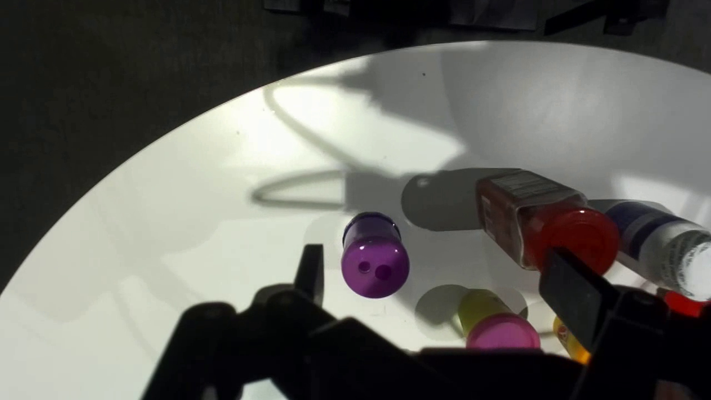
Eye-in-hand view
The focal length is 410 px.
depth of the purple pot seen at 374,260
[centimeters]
25.0 centimeters, roughly.

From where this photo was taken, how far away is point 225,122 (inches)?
Roughly 11.8 inches from the viewpoint.

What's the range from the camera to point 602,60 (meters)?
Estimated at 0.285 meters.

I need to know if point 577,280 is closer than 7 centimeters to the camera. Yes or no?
no

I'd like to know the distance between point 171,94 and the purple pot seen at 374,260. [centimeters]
Straight line: 111.1 centimeters.

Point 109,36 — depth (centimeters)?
The camera is 112.3 centimeters from point 109,36.

